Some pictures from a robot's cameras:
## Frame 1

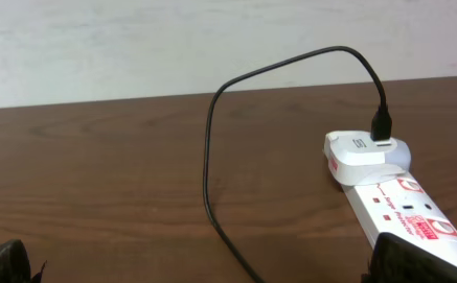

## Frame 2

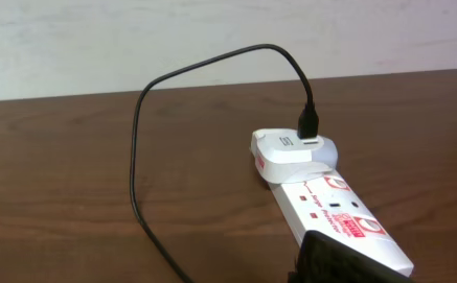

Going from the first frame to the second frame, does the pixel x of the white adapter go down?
yes
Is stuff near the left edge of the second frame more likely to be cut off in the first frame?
no
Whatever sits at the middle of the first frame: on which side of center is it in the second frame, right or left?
left
